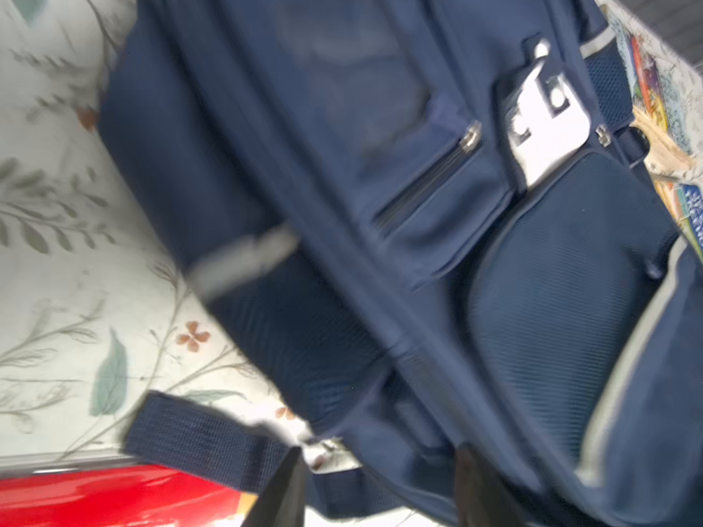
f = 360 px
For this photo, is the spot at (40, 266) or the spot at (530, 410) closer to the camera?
The spot at (530, 410), by the look of it.
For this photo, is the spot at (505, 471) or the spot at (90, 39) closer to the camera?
The spot at (505, 471), by the look of it.
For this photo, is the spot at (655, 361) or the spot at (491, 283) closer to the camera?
The spot at (491, 283), by the look of it.
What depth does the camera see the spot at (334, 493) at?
It's about 0.209 m away.
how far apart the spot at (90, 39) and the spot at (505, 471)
About 0.262 m apart.
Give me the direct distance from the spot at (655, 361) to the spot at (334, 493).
Looks like 0.190 m.
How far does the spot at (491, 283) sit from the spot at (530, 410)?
roughly 0.050 m
